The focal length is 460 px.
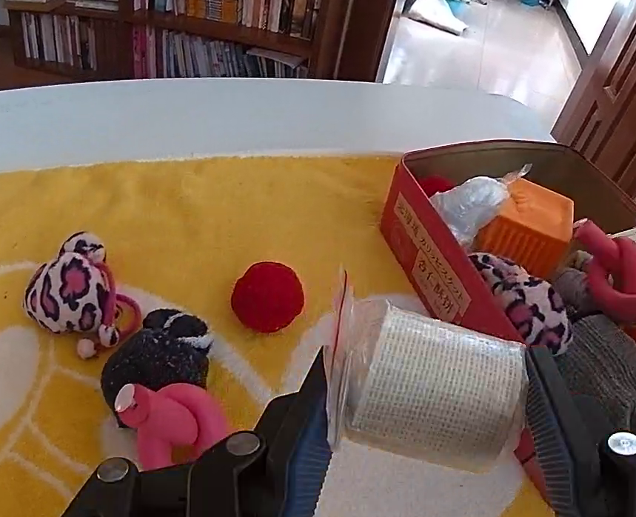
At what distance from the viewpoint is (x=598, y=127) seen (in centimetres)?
116.1

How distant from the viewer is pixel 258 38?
1.372 meters

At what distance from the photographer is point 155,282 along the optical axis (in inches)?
10.92

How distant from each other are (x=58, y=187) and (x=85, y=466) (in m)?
0.222

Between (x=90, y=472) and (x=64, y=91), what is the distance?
0.416 metres

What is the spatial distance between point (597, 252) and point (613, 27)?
59.39 inches

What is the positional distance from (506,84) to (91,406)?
2.496m

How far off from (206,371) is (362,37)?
1.484m

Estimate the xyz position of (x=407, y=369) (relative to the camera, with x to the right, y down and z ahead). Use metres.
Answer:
(0.019, 0.025, 0.097)

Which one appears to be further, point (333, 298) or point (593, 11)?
point (593, 11)

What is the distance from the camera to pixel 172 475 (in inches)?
3.15

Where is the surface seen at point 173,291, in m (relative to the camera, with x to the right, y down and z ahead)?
(-0.091, 0.021, 0.275)

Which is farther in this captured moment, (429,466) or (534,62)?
(534,62)

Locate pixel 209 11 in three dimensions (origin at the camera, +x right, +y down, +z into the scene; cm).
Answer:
(-42.0, -82.1, 137.5)

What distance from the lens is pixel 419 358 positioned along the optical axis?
98 millimetres

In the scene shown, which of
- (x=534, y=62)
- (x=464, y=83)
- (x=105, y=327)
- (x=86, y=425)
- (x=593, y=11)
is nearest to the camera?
(x=86, y=425)

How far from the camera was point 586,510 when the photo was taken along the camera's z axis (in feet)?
0.186

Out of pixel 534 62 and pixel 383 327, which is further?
pixel 534 62

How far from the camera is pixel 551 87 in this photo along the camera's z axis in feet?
7.556

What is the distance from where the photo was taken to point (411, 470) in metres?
0.209

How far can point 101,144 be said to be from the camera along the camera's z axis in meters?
0.374

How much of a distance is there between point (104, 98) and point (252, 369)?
0.353 meters

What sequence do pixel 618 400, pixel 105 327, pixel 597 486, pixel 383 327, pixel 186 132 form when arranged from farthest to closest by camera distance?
pixel 186 132
pixel 105 327
pixel 618 400
pixel 383 327
pixel 597 486
